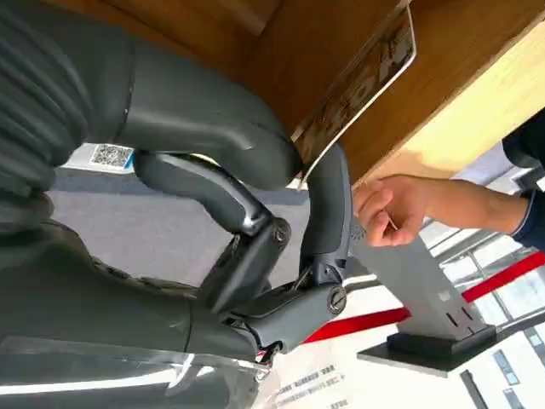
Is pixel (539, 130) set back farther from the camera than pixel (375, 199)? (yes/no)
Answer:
yes
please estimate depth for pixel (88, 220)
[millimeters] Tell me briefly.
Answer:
Maybe 1666 millimetres.
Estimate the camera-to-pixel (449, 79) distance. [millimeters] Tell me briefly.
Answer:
The depth is 111 millimetres.
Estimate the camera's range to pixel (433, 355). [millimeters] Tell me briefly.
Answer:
The depth is 964 millimetres.
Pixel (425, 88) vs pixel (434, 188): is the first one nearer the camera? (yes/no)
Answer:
yes
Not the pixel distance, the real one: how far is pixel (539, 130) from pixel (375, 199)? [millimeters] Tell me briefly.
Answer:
Around 463 millimetres.
